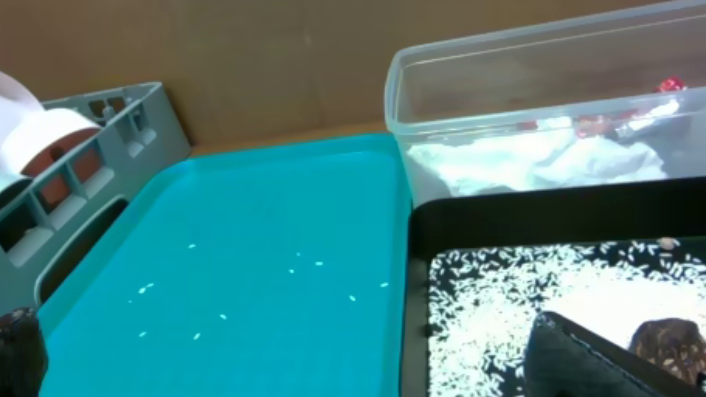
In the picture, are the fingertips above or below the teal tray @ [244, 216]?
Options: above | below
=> below
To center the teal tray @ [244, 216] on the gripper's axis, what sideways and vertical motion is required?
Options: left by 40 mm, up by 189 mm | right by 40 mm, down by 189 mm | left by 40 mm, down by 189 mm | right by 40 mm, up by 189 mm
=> left by 40 mm, down by 189 mm
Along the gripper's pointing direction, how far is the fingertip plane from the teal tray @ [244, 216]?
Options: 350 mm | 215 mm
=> 350 mm
